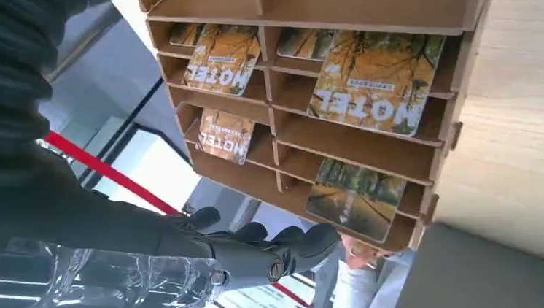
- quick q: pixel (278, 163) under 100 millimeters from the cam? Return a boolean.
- False
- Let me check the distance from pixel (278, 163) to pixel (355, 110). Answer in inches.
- 3.4 inches.
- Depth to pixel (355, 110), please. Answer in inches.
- 6.1 inches.
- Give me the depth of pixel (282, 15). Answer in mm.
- 168 millimeters.
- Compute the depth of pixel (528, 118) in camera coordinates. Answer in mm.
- 235 millimeters.
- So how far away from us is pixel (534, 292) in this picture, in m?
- 0.365 meters.
